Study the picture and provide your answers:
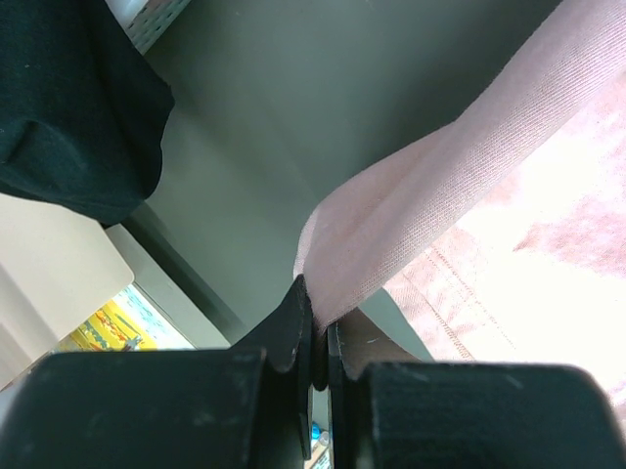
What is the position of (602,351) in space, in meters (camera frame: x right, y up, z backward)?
(0.175, -0.072, -0.233)

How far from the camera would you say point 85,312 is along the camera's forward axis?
0.883 ft

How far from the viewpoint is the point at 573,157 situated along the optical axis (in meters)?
0.20

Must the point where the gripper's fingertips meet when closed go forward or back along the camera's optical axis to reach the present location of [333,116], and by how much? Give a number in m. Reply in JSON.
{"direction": "forward", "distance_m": 0.078}

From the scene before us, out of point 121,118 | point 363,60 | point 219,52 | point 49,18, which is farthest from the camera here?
point 219,52

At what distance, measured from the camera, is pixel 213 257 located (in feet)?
0.96

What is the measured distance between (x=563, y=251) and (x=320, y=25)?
18.8 cm

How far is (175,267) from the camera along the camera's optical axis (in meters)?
0.31

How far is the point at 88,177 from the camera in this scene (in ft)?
0.46

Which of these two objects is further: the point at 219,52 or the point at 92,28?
the point at 219,52

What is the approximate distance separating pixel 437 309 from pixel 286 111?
161 mm

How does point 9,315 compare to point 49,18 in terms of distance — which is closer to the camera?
point 49,18

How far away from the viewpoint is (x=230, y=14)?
0.22 meters

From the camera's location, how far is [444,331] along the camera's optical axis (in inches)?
10.23

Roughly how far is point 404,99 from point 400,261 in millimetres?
135

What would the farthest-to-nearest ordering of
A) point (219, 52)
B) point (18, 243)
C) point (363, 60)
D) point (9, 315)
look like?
point (9, 315), point (18, 243), point (219, 52), point (363, 60)

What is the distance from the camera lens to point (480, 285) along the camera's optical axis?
0.24 m

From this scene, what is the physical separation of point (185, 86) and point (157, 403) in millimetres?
252

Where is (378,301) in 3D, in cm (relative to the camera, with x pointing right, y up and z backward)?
(4.2, -4.6, -26.7)

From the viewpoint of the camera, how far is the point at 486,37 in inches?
7.48

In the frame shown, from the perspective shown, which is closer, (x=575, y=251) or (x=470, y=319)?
(x=575, y=251)

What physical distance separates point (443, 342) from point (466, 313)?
0.03m

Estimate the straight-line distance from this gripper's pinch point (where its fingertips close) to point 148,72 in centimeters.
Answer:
10.9

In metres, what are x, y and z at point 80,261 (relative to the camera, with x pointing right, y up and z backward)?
(-0.161, -0.018, -0.257)

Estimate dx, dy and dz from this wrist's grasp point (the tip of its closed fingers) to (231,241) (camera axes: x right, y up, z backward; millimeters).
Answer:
(-65, 14, -133)

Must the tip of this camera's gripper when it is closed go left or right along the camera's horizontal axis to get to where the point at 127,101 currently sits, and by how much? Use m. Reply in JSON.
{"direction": "left", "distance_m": 0.075}

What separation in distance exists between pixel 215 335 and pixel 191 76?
180mm
